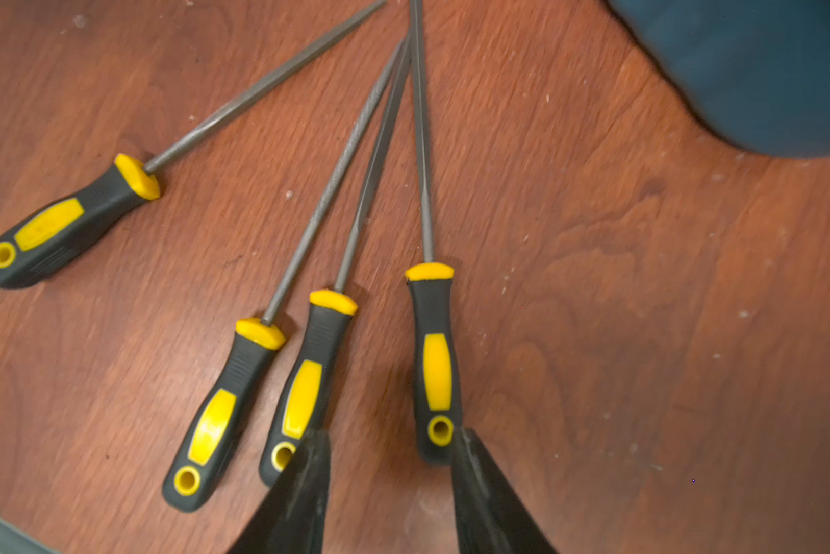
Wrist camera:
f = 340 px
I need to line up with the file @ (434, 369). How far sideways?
Probably 11 millimetres right.
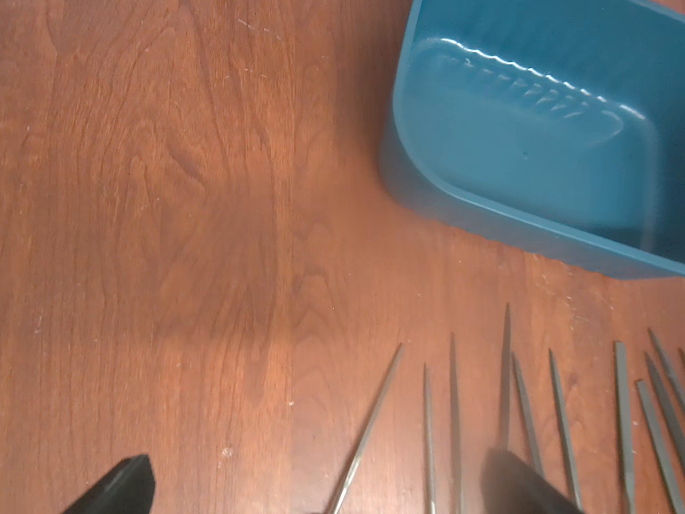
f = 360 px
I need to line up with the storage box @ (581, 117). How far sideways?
Probably 207 millimetres right.
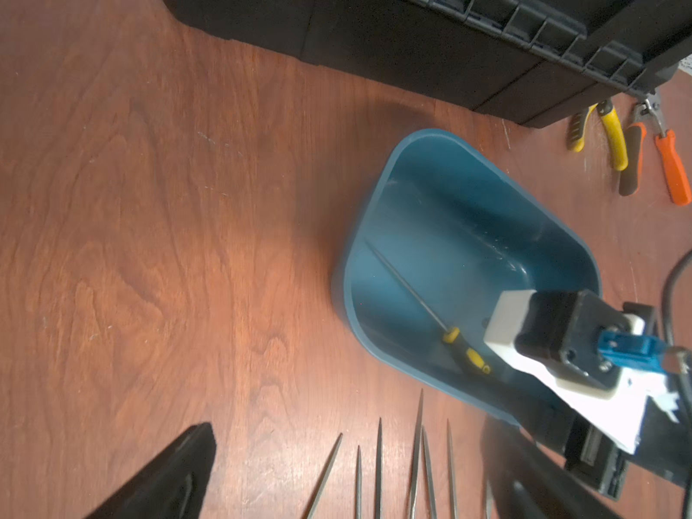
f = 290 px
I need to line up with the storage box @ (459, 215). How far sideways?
Probably 104 millimetres right.
